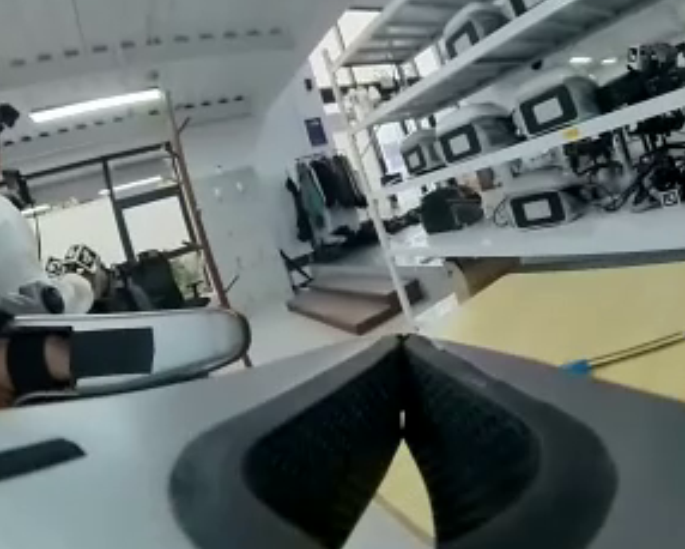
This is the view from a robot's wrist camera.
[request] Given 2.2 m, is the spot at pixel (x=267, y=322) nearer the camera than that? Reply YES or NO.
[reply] NO.
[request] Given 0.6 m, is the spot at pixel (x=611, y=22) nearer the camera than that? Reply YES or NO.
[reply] NO.
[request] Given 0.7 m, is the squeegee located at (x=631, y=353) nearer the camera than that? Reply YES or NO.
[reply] YES.
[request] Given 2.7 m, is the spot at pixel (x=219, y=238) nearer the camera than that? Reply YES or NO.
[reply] NO.
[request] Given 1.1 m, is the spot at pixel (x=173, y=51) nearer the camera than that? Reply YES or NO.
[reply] NO.
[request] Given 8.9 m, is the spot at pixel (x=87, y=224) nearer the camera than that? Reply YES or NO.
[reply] YES.
